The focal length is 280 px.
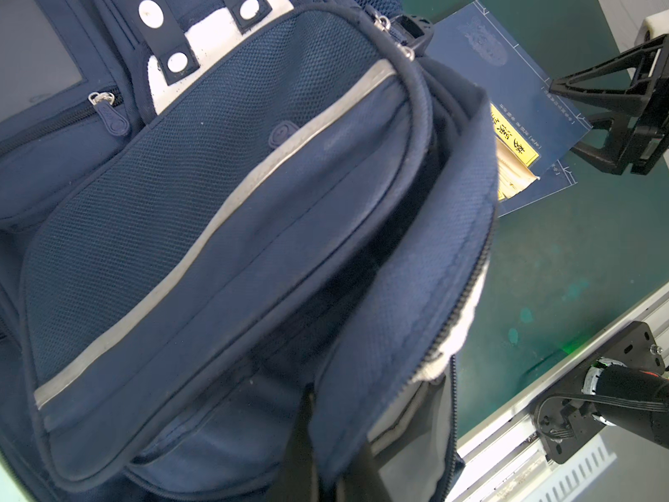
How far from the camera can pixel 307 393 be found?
8.4 centimetres

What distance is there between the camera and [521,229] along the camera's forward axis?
1.125 ft

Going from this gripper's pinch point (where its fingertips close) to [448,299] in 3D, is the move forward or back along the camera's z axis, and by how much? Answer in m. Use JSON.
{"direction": "back", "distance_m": 0.019}

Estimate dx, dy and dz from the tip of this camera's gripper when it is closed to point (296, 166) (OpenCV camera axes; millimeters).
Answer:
(-9, -77, 3)

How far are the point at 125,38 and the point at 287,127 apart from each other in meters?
0.15

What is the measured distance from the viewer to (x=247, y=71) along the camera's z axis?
0.437 ft

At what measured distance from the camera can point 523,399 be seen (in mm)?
334

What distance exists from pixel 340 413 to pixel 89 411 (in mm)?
134

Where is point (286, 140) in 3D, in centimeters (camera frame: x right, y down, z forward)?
(-1.9, -3.9, 10.6)

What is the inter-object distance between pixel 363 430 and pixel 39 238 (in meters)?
0.21

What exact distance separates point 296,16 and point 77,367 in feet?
0.61

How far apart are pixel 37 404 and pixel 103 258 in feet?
0.23

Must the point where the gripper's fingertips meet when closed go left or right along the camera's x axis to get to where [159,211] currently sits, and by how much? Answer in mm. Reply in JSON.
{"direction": "left", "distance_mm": 88}

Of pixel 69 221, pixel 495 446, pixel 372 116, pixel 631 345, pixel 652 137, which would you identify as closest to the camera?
pixel 372 116

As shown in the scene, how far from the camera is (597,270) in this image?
37.1 centimetres

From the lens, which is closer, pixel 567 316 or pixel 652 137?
pixel 652 137

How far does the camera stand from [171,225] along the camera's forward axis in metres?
0.14

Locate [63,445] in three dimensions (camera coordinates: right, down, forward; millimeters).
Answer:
(-127, 85, 127)

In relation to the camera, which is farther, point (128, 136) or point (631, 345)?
point (631, 345)

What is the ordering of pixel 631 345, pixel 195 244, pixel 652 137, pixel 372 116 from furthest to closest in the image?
pixel 631 345, pixel 652 137, pixel 195 244, pixel 372 116

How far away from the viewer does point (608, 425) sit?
0.35 metres

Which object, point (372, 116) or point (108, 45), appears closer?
point (372, 116)

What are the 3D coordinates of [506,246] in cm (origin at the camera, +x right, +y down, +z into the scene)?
(19.9, -0.6, 33.6)

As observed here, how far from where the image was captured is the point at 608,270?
375mm

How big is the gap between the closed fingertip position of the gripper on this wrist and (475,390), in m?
0.29

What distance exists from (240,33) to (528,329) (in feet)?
1.29

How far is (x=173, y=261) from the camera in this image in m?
0.14
